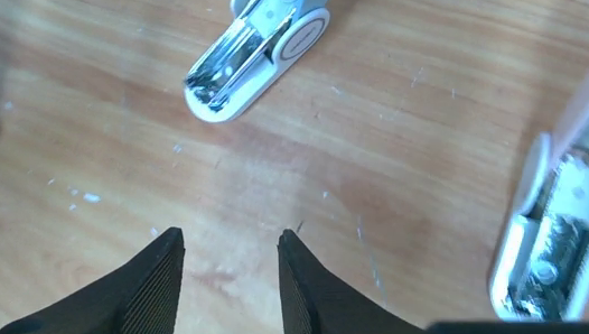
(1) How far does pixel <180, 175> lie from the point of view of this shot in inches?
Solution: 8.3in
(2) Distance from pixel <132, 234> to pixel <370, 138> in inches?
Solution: 4.7in
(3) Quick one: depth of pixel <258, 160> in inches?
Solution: 7.9in
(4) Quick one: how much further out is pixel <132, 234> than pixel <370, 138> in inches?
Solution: 1.4in
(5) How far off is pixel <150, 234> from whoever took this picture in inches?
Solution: 8.6in
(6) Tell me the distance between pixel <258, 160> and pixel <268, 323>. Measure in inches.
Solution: 2.7in
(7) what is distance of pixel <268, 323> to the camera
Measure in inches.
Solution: 8.0in
